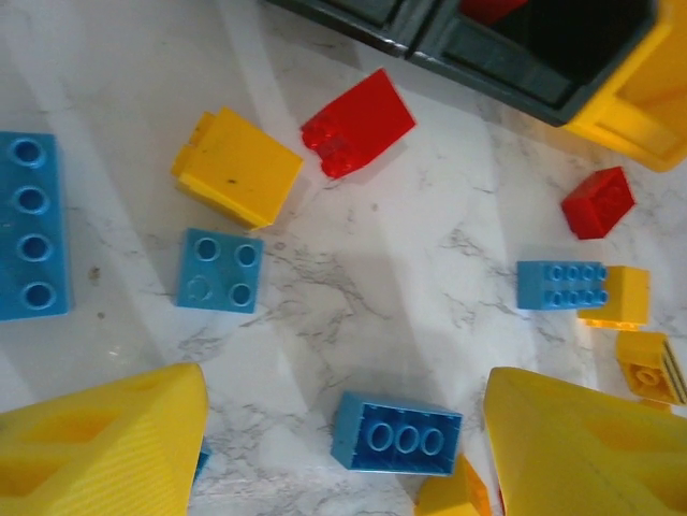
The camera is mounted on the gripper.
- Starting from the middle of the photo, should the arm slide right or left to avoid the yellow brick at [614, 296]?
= left
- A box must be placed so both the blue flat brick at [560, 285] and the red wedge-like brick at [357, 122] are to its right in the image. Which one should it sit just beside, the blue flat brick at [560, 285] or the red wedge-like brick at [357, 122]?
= the red wedge-like brick
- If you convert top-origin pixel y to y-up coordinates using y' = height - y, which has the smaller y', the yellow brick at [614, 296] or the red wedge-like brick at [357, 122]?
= the yellow brick
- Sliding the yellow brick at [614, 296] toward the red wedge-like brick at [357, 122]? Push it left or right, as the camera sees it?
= left
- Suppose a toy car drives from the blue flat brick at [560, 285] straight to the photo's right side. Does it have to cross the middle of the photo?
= no
